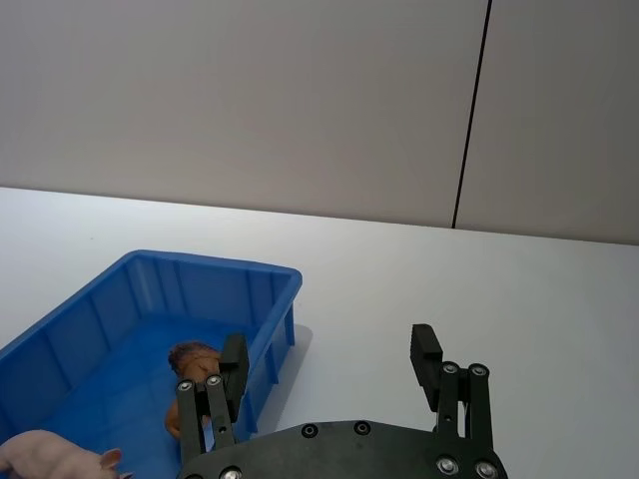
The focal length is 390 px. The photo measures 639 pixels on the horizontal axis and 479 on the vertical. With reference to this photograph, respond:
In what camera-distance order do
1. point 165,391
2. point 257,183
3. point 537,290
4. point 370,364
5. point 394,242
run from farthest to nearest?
point 257,183, point 394,242, point 537,290, point 370,364, point 165,391

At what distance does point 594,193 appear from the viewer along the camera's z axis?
507 mm

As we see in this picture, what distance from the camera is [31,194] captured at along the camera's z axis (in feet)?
2.284

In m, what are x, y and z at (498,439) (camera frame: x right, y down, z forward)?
(0.135, 0.150, 0.292)

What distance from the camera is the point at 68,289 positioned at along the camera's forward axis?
45.9 centimetres

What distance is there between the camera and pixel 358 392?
0.332 metres

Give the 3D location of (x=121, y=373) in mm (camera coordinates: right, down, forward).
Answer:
(-174, 118, 344)

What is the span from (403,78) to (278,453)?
494 millimetres

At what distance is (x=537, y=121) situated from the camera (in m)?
0.485

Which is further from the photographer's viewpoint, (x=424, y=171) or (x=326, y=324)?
(x=424, y=171)

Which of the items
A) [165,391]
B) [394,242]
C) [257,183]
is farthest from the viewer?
[257,183]

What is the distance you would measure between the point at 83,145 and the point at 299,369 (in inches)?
21.90

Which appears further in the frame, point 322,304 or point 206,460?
point 322,304

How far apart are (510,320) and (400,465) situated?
0.360 metres

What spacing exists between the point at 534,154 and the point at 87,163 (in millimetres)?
696

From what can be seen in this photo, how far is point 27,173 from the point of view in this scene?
27.96 inches

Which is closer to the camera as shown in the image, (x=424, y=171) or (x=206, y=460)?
(x=206, y=460)

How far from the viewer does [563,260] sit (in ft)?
1.619

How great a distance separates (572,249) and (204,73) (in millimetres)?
559

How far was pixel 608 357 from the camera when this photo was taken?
0.360m

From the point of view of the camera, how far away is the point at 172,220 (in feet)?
2.000

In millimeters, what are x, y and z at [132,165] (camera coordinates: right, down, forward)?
(-312, -125, 654)

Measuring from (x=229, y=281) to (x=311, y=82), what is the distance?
307mm
